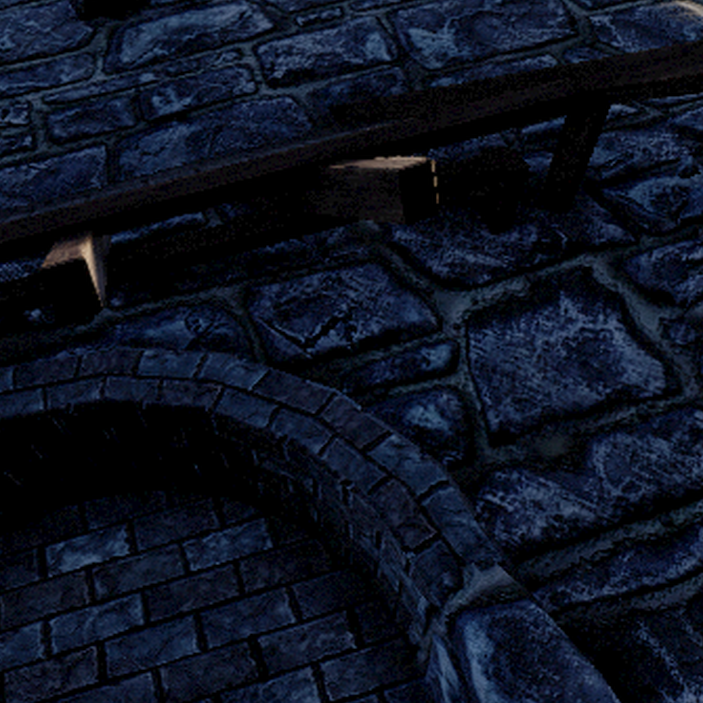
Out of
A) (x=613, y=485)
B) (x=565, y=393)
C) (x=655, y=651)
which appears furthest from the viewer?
(x=565, y=393)

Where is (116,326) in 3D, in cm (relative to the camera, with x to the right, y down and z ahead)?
(-114, -12, 310)

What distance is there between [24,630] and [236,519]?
115 centimetres

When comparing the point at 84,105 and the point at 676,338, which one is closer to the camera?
the point at 676,338

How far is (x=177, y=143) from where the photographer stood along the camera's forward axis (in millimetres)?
3880

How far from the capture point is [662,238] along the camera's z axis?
3474mm

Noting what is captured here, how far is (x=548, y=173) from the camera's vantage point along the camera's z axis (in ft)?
11.3

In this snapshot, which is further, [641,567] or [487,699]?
[641,567]

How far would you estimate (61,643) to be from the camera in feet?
10.00

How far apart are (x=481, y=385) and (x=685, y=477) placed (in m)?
0.81

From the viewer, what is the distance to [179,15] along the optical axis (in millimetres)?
4697

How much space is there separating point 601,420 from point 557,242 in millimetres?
993

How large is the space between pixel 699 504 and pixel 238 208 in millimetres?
2476

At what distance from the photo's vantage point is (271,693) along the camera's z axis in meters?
3.01

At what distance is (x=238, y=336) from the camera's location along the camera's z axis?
10.1 ft

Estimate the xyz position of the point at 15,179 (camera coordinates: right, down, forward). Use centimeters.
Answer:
(-198, -101, 369)

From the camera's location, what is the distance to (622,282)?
130 inches

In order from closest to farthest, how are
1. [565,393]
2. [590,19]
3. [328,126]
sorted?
[565,393] → [328,126] → [590,19]

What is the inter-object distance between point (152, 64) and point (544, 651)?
4.07 m

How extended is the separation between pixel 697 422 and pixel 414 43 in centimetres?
294

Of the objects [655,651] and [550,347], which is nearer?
[655,651]

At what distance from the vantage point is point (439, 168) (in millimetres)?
3134

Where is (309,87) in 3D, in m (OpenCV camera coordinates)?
(-0.29, -1.65, 4.19)
